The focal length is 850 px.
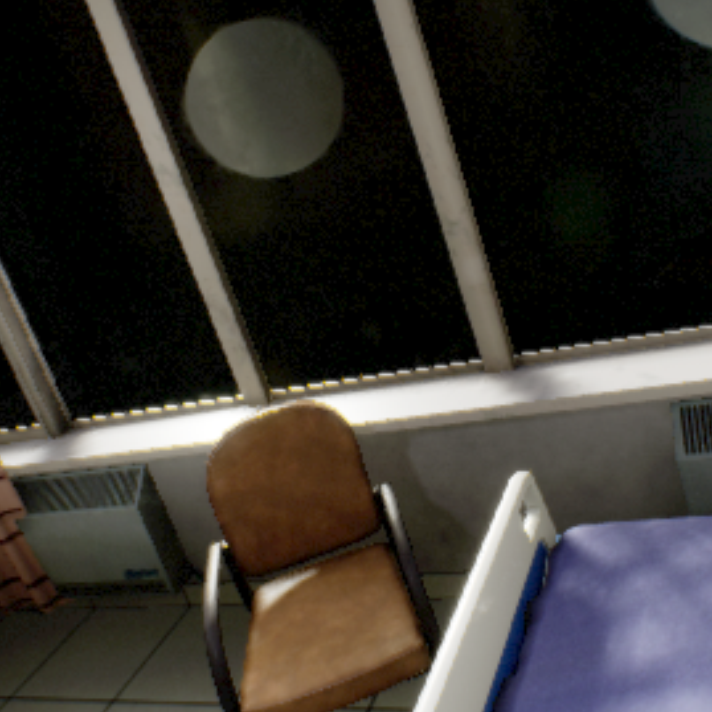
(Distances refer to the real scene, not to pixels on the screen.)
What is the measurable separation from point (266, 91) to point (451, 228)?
2.36 feet

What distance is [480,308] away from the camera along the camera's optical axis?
2585 mm

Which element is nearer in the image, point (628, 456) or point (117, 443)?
point (628, 456)

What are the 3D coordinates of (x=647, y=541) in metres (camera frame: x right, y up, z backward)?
(0.64, -0.40, -1.84)

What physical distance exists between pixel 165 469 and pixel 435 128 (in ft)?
5.36

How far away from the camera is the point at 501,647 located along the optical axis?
1652 millimetres

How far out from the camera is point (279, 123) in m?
2.63

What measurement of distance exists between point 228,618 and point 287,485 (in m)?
1.06

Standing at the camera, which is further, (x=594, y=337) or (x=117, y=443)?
(x=117, y=443)

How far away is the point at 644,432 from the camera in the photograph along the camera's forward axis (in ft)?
7.88

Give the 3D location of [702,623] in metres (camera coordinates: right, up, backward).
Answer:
(0.65, -0.49, -1.56)

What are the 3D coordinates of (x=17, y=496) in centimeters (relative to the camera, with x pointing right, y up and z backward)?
(-129, -53, -343)

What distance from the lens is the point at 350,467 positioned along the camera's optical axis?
2.44 metres

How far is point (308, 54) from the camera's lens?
98.3 inches

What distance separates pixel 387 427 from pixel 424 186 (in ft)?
2.44

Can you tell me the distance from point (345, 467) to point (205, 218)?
1.02 metres

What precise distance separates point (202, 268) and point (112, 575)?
1293 mm

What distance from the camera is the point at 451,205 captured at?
2.48 metres

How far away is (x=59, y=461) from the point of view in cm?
326

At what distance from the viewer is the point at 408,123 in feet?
8.09
